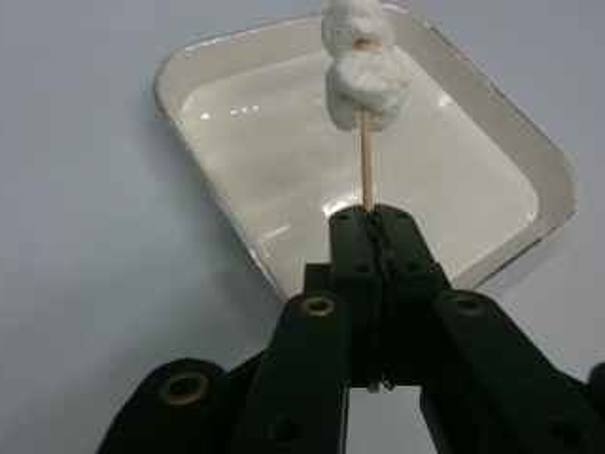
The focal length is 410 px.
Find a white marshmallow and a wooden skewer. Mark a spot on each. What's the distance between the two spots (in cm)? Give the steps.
White marshmallow: at (365, 76), depth ≈ 9.2 cm
Wooden skewer: at (360, 42), depth ≈ 10.4 cm
Gap in the image plane ≈ 1.3 cm
Depth gap = 10.4 - 9.2 = 1.2 cm
Distance = √(gap in the image plane² + depth gap²) = √(1.3² + 1.2²) = 1.8 cm
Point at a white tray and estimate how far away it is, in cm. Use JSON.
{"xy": [469, 169], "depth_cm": 20.0}
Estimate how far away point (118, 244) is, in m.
0.149
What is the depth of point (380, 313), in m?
0.079
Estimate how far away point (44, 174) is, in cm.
15.7
